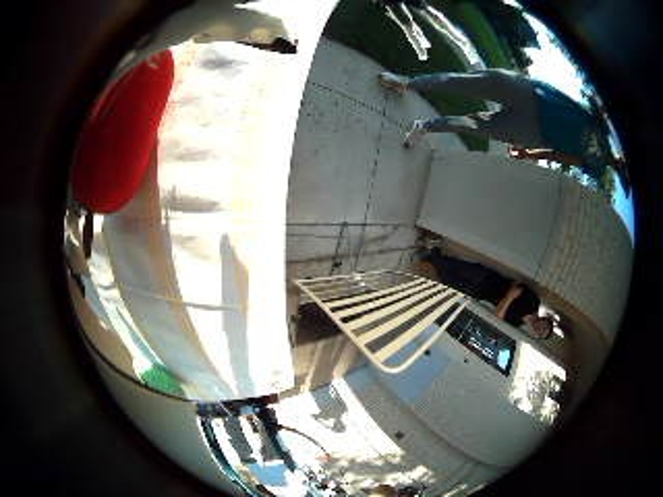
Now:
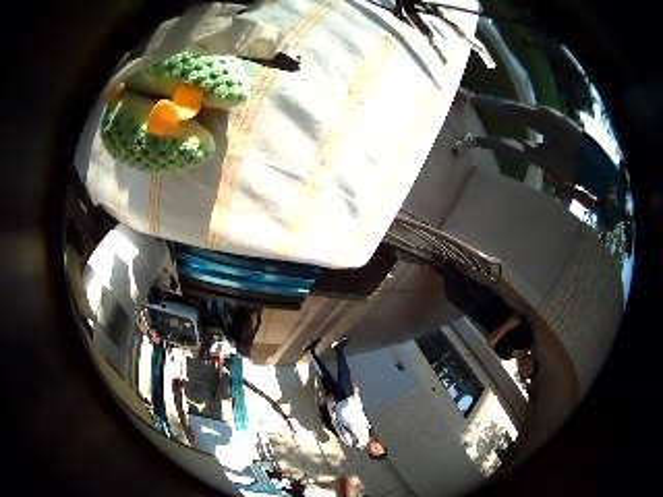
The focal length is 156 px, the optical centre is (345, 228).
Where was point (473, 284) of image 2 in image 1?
[465, 266]
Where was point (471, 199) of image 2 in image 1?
[437, 186]
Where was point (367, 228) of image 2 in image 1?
[278, 380]
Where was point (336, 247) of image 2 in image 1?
[267, 388]
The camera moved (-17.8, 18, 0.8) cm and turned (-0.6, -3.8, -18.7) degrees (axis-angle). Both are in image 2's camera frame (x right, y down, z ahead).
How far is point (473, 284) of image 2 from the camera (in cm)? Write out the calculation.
In image 1: (465, 266)
Lens distortion: too large to triangulate
Depth by eye ≈ 117.4 cm
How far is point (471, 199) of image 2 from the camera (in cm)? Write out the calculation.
In image 1: (437, 186)
Lens distortion: too large to triangulate
Depth by eye ≈ 123.8 cm
